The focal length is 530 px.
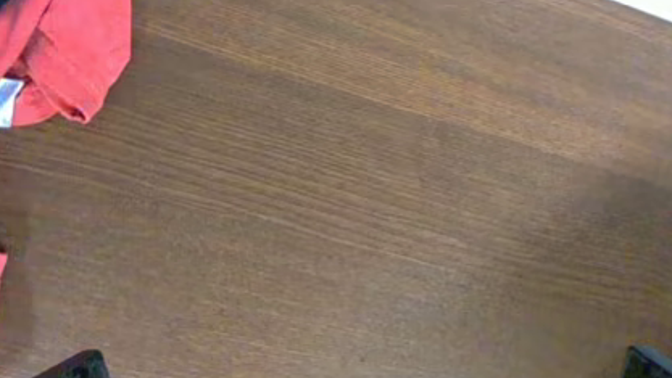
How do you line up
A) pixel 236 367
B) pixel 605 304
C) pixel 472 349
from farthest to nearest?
pixel 605 304, pixel 472 349, pixel 236 367

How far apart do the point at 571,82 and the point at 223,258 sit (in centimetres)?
29.6

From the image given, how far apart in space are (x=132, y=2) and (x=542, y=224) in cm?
32.5

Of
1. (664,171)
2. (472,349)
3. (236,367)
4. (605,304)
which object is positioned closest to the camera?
(236,367)

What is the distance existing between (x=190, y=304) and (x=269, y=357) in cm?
5.9

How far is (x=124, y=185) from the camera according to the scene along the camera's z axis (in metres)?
0.333

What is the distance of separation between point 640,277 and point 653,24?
0.216 meters

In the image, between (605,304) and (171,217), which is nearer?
(171,217)

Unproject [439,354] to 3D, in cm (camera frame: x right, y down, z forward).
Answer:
(7.0, 11.2, 35.0)

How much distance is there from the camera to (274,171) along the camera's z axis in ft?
1.153

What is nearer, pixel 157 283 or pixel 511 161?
pixel 157 283

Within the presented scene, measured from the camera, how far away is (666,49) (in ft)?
1.400

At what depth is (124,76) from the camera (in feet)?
1.131

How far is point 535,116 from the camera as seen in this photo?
0.393m

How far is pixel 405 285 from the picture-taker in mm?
354

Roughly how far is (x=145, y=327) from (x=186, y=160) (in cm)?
10.6

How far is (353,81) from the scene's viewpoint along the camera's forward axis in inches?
14.64

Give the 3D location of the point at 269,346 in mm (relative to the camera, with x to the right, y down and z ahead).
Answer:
(-41, 99, 332)

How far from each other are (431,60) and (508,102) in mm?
68

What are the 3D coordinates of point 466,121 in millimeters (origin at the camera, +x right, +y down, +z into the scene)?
(97, -50, 382)

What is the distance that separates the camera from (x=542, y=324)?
367mm

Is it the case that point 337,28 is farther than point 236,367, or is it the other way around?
point 337,28

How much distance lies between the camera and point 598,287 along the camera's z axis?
0.379 metres
